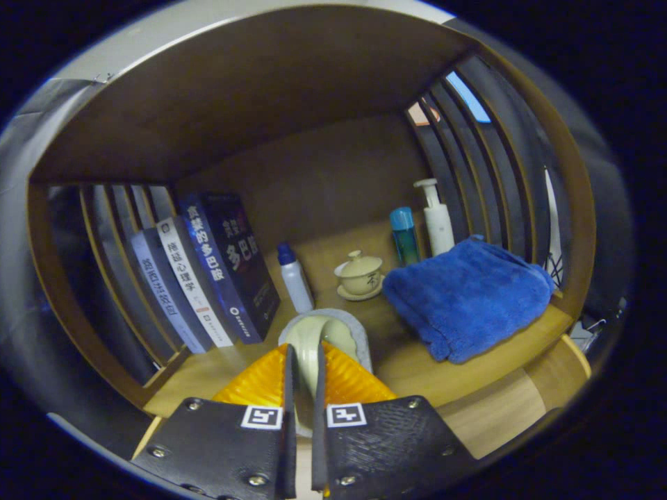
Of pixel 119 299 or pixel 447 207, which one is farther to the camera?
pixel 447 207

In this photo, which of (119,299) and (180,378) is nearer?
(119,299)

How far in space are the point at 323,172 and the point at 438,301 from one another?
0.331 metres

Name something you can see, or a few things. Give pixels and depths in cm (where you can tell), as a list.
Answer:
- wooden countertop (413, 372): 18.7 cm
- pale mug (343, 332)
- blue cap (285, 253): 36.1 cm
- teal bottle (405, 235): 36.9 cm
- saucer (351, 297): 37.4 cm
- folded blue towel (468, 298): 19.9 cm

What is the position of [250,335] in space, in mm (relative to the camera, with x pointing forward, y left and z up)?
(300, 121, -146)

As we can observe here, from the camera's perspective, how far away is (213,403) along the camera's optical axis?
56mm

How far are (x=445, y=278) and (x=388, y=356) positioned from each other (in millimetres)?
123

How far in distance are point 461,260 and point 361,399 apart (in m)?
0.268

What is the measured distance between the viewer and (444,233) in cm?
36.9

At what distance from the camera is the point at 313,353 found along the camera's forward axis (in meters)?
0.129

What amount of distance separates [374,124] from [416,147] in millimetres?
100

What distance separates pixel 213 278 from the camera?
278 mm

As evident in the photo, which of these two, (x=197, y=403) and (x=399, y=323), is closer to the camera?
(x=197, y=403)

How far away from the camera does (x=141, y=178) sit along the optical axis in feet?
0.934

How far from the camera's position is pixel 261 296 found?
36.1 centimetres

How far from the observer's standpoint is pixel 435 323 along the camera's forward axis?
0.196 meters

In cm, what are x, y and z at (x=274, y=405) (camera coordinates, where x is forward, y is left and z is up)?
(6.7, 2.1, -7.0)

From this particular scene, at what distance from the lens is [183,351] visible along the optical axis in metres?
0.275
